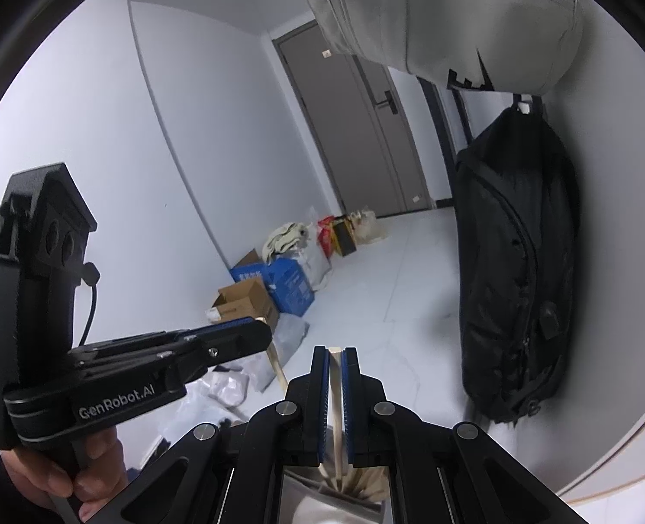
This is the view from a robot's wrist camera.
less depth (pixel (536, 307) vs pixel (131, 205)) ... Pixel (536, 307)
dist pixel (426, 135) to pixel (425, 168) ... 11.5 in
less depth (pixel (426, 135) vs pixel (183, 222)) ... Pixel (183, 222)
pixel (425, 168) z distance from camera ... 79.8 in
depth to pixel (514, 231) ... 7.6 in
pixel (132, 234) camera range ... 35.9 in
